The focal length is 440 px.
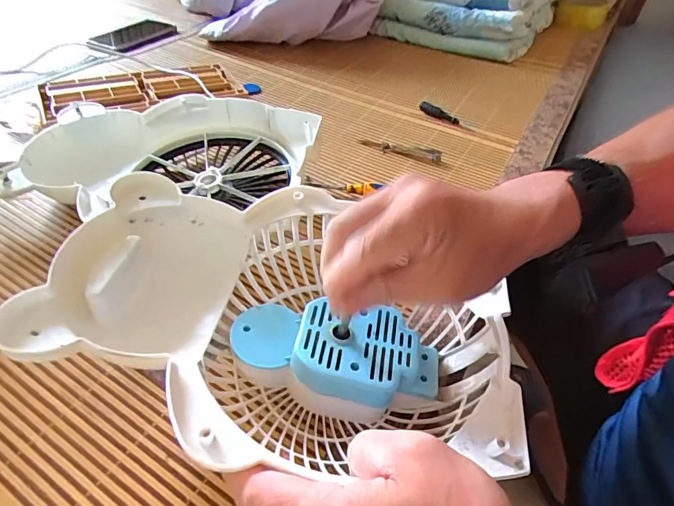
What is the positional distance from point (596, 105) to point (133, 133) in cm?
135.6

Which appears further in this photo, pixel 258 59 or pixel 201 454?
pixel 258 59

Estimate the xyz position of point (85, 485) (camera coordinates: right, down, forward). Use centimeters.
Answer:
(-16.7, 15.4, 28.9)

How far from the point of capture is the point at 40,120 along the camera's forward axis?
1.926 ft

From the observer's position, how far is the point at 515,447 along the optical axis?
255 mm

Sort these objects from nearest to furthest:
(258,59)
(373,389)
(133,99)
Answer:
(373,389), (133,99), (258,59)

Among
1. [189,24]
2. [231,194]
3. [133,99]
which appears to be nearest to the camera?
[231,194]

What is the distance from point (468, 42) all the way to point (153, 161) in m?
0.677

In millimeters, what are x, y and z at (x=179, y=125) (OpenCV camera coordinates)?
(-192, -155, 530)

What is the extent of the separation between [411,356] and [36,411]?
0.278 m

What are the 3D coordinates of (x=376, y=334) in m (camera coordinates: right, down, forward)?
(0.030, 0.061, 0.325)

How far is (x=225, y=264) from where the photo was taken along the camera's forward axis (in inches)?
13.99

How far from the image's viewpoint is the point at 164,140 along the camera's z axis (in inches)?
21.02

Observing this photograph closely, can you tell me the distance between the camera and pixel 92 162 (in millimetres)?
510

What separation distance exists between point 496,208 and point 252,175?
0.298 metres

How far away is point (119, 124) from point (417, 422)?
464mm

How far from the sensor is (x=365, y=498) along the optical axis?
0.630 ft

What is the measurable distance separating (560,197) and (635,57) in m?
1.395

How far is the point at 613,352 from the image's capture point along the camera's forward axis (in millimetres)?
463

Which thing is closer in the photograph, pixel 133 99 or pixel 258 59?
pixel 133 99

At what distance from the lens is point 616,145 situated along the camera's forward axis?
0.305 meters

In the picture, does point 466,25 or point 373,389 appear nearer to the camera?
point 373,389

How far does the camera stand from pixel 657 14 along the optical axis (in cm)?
127.4
